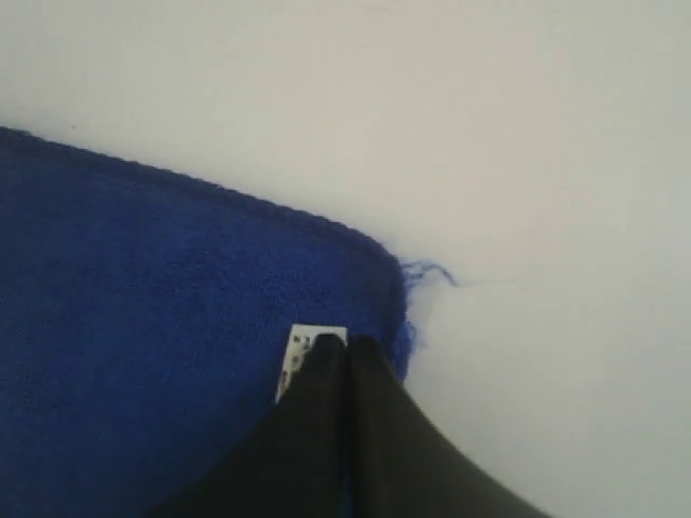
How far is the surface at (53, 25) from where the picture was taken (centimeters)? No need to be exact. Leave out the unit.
16
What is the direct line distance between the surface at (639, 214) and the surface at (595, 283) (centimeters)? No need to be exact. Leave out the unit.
2
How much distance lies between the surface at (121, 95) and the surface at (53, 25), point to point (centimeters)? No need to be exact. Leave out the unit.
4
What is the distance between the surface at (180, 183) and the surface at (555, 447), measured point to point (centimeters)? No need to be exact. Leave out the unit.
11
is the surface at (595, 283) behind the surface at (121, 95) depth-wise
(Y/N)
N
